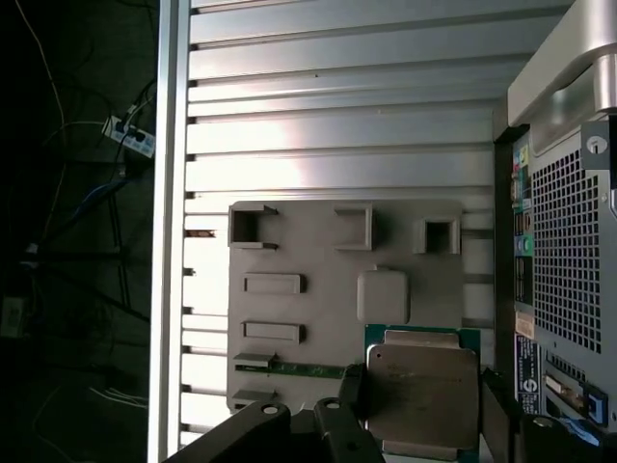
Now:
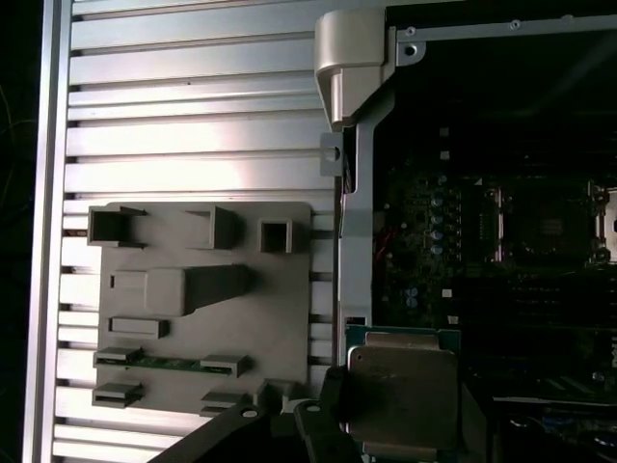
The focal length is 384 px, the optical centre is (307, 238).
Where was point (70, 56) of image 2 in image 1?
[189, 50]
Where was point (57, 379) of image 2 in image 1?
[181, 385]
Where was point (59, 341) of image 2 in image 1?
[182, 346]
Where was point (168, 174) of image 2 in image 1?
[299, 171]
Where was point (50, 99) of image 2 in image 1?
[169, 95]
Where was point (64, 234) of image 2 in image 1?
[185, 235]
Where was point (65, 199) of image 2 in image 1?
[185, 198]
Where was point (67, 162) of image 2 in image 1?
[187, 160]
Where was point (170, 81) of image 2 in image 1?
[298, 74]
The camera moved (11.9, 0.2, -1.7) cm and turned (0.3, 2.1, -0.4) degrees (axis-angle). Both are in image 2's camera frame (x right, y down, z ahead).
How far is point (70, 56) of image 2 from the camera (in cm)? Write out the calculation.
In image 1: (189, 50)
Lens distortion: small
Without the rotation = (189, 50) rotated by (-0.3, -2.1, 0.4) degrees = (175, 49)
Parallax in x = 175 - 70 = 105 px
Pixels from centre = 175 - 307 = -132 px
Depth = (focal length × move right - pixels from centre × move ahead) / parallax = (384 × 11.9 - (-132) × (-1.7)) / 105 = (4569.6 - 224.4) / 105 = 4345.2 / 105 = 41.4 cm
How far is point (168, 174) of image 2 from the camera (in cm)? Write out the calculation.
In image 1: (299, 171)
Lens distortion: small
Without the rotation = (299, 171) rotated by (-0.3, -2.1, 0.4) degrees = (285, 173)
Parallax in x = 285 - 168 = 117 px
Pixels from centre = 285 - 307 = -22 px
Depth = (focal length × move right - pixels from centre × move ahead) / parallax = (384 × 11.9 - (-22) × (-1.7)) / 117 = (4569.6 - 37.4) / 117 = 4532.2 / 117 = 38.7 cm
